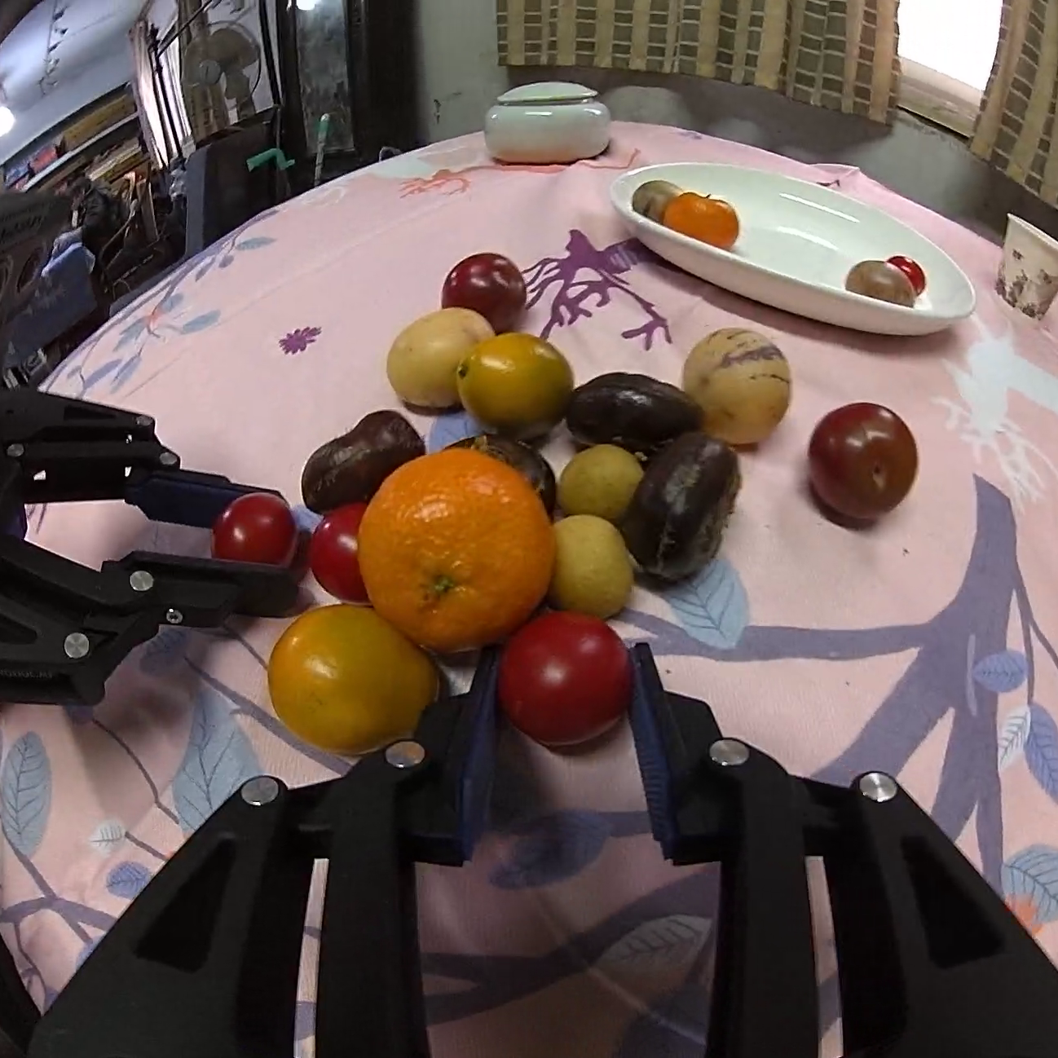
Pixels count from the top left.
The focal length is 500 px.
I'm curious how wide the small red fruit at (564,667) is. Roughly 3 cm
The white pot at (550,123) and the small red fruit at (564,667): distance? Roughly 52 cm
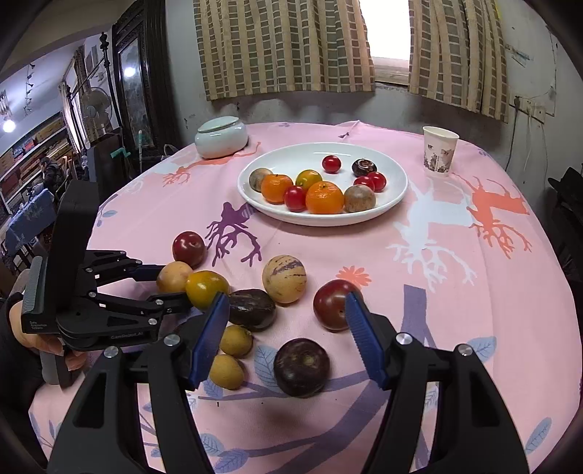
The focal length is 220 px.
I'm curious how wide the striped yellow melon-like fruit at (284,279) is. Roughly 4 cm
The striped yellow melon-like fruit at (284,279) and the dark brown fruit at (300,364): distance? Roughly 7 cm
